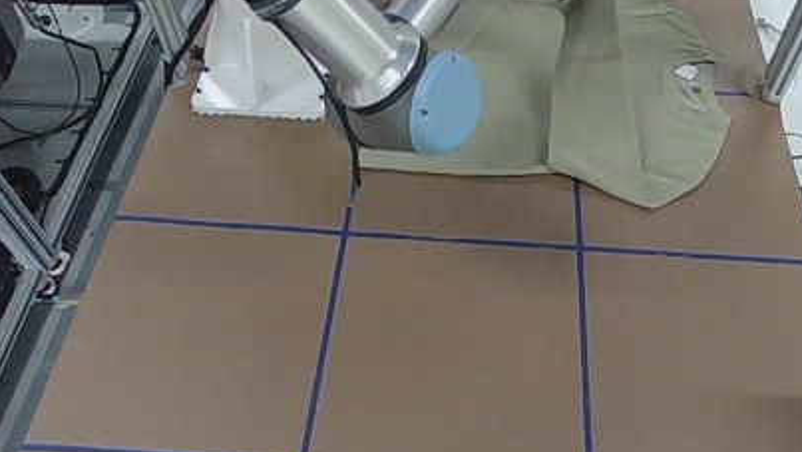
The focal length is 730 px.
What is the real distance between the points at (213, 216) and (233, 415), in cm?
38.1
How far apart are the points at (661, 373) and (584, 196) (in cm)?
35.6
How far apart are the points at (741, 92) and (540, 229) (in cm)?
54.6
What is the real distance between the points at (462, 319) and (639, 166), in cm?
44.9
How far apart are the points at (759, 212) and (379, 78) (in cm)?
80.2
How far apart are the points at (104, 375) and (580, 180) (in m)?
0.844
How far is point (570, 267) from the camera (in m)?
1.222
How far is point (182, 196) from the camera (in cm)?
130.5
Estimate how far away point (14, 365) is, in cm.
200.4
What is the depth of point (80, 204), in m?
2.287
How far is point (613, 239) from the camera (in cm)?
125.5
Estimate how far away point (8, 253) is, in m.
1.997
